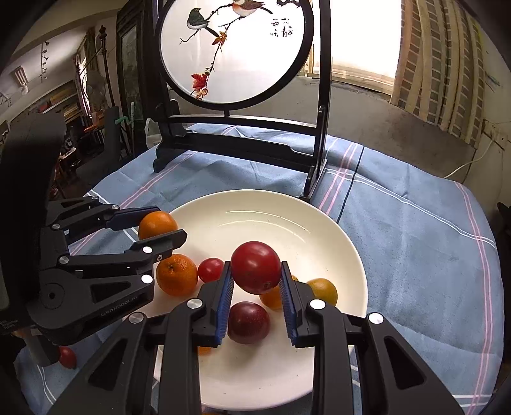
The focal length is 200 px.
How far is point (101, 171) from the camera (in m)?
1.383
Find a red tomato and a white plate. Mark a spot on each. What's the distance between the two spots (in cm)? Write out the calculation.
Red tomato: at (254, 262), depth ≈ 10.6 cm
White plate: at (268, 373), depth ≈ 13.0 cm
Gap across the image ≈ 11.1 cm
Depth gap = 13.0 − 10.6 = 2.4 cm
Straight-line distance = √(gap across the image² + depth gap²) = √(11.1² + 2.4²) = 11.4 cm
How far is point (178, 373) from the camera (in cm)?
4.0
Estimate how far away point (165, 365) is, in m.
0.042
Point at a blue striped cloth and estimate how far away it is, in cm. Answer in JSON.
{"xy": [419, 231], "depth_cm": 23.7}
